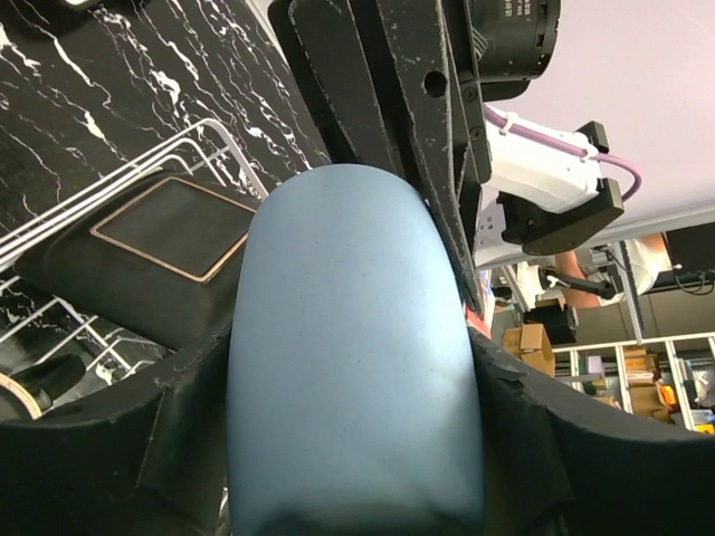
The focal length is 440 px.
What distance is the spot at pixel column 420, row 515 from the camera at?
Approximately 3.3in.

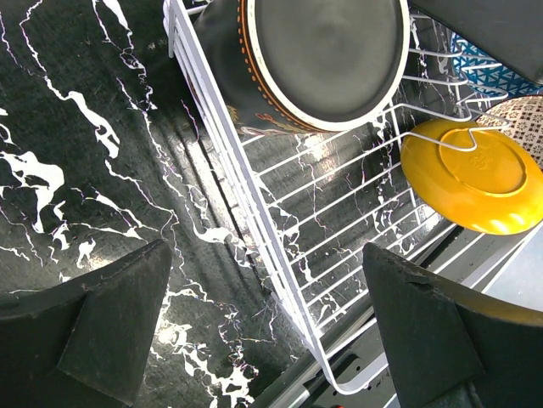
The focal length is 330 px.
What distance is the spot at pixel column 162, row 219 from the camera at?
Approximately 10.8in.

